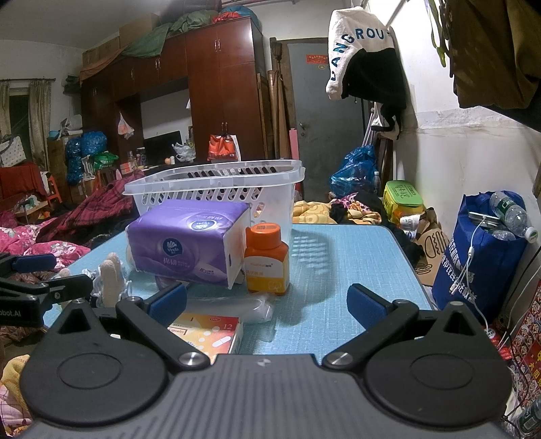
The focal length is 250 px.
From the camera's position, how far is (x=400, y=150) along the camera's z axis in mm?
1359

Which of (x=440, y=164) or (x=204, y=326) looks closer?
(x=204, y=326)

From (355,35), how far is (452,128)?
778mm

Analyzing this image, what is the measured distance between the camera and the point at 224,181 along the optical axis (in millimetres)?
315

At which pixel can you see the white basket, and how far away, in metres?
(216, 179), 0.316 metres

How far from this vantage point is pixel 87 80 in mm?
2456

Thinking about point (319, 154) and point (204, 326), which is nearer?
point (204, 326)

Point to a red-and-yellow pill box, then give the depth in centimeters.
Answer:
(210, 333), 20.2 centimeters

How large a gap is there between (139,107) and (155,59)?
3.064ft

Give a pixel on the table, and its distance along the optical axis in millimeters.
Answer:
(338, 257), 361 millimeters

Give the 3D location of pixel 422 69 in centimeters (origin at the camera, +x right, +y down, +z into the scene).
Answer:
(71.2, -72.1, 82.8)

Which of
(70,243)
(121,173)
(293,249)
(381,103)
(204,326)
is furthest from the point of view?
(121,173)

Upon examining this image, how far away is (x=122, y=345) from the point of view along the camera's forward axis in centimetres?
5.1

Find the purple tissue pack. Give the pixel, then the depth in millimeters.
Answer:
[189,245], 233 millimeters

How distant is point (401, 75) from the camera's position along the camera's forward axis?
42.10 inches

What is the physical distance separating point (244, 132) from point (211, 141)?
35.7 centimetres

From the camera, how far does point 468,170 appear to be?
64.1 cm

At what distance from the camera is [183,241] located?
0.23 metres

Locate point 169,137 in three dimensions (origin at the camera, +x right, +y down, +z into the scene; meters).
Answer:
(-1.228, -1.106, 2.854)

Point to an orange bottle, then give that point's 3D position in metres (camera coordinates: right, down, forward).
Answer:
[267, 258], at (-0.001, 0.035, 0.266)

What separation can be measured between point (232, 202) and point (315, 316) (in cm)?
16.1

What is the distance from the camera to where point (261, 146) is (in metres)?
2.46
